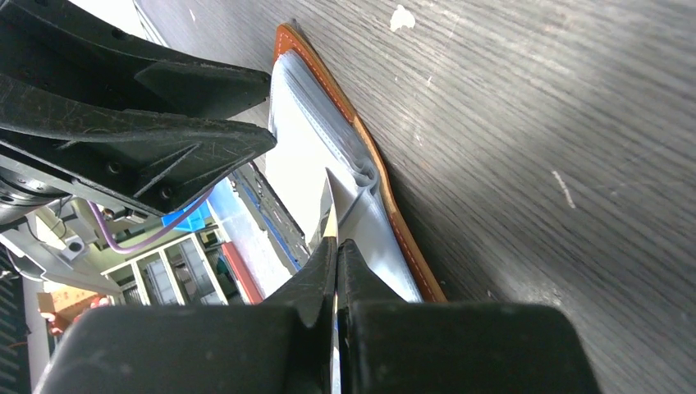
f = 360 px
camera-nearest of pixel (409, 129) and pixel (255, 153): pixel (409, 129)
camera-nearest of pixel (146, 125) and pixel (60, 254): pixel (146, 125)
camera-nearest of pixel (138, 57) and pixel (344, 156): pixel (344, 156)
pixel (255, 153) → pixel (382, 209) length: 8.3 cm
